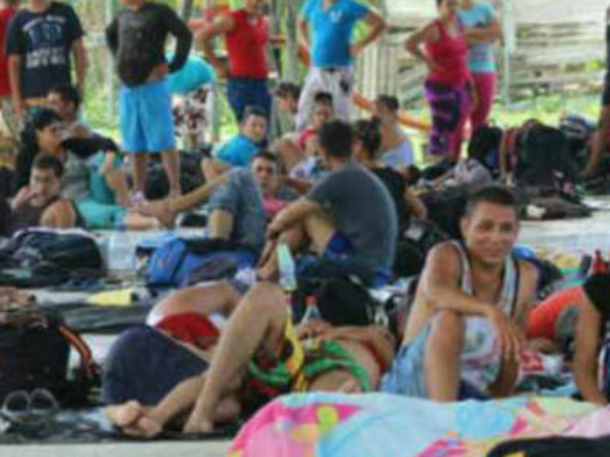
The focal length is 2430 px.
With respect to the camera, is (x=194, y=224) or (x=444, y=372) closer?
(x=444, y=372)

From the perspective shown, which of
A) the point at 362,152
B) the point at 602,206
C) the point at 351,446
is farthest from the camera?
the point at 602,206

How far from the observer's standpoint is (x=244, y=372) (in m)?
9.38

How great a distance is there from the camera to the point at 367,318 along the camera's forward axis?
10.7 m

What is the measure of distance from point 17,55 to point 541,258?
687 cm

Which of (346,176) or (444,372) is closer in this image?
(444,372)

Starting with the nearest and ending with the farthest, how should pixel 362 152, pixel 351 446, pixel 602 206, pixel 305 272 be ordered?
1. pixel 351 446
2. pixel 305 272
3. pixel 362 152
4. pixel 602 206

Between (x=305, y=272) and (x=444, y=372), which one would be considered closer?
(x=444, y=372)

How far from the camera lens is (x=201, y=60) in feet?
74.1

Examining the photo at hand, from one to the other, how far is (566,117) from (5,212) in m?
8.06

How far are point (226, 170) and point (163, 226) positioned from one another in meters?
1.23

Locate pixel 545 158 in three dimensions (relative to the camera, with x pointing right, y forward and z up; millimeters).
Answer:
(1882, 19030, 548)

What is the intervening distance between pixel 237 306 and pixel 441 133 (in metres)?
12.3

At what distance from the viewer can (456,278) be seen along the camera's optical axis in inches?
355

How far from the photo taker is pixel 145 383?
961 cm

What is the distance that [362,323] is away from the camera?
1063cm

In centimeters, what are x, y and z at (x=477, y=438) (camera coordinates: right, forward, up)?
(57, 807, -70)

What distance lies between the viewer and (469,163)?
62.1 ft

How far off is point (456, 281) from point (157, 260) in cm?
472

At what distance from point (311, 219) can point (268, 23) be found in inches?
412

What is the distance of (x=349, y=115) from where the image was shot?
69.4 ft

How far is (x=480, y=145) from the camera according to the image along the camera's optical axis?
64.3 ft

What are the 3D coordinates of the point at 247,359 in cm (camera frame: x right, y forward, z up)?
(-22, 929, -50)
